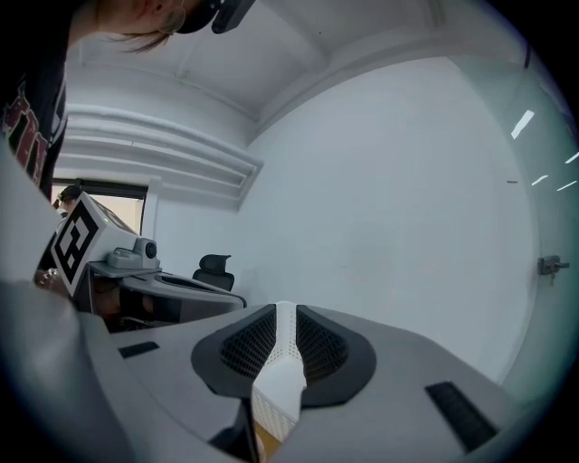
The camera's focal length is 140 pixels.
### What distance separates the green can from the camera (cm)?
Not in frame.

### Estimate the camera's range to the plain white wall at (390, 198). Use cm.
61.5

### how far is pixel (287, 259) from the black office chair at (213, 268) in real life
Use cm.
60.6

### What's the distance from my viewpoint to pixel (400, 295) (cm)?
55.7

